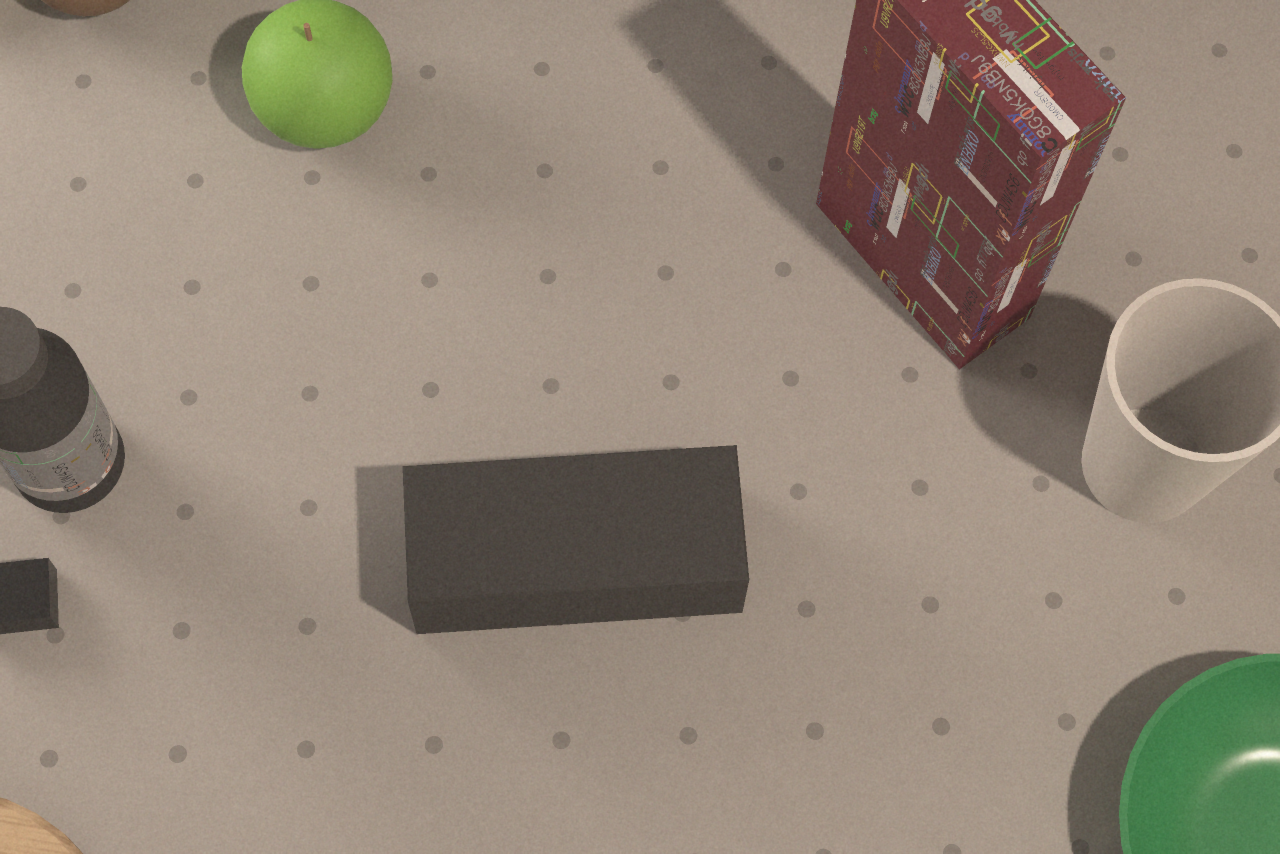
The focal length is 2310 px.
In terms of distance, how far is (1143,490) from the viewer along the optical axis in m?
0.88

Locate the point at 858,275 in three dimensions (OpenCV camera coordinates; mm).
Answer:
(90, -63, 955)

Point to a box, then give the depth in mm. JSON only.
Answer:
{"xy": [963, 157], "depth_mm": 817}

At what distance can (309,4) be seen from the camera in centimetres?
93.7

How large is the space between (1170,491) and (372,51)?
360 millimetres

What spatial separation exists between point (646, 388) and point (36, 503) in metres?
0.24

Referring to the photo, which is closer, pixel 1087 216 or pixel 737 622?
pixel 737 622

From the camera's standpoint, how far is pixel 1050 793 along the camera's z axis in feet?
2.89

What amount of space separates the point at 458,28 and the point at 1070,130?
323 mm

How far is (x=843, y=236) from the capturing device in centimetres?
96.1

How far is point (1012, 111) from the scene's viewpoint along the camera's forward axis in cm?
77.2

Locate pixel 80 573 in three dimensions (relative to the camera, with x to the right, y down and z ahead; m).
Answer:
(-0.219, 0.057, 0.904)

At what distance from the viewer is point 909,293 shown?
0.94m

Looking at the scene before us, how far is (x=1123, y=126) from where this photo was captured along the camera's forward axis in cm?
98.2

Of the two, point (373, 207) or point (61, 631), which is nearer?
point (61, 631)

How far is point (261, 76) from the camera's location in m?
0.93

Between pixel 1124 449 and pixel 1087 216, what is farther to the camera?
pixel 1087 216

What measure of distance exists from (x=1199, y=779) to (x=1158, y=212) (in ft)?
0.79
